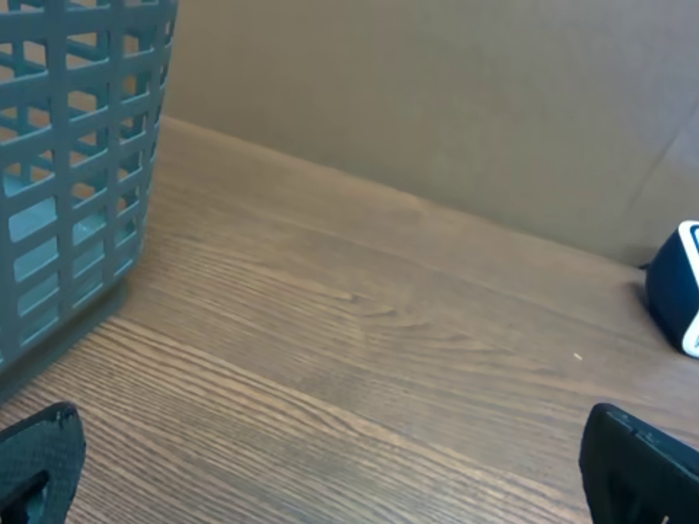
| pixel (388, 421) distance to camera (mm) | 310 |
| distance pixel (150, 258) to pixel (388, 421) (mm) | 233 |
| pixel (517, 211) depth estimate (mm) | 598 |
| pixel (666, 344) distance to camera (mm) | 462 |
